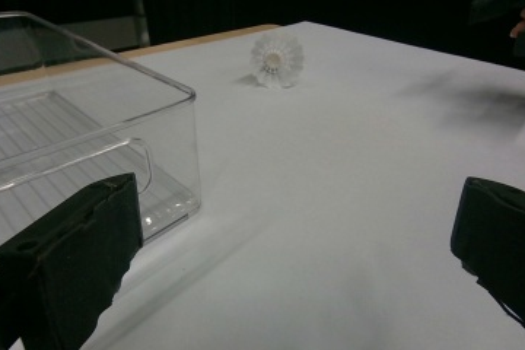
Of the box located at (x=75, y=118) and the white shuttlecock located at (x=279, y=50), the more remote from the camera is the white shuttlecock.
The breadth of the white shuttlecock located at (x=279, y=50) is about 6.0 centimetres.
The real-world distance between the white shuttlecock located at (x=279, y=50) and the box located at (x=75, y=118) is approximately 22.9 centimetres.
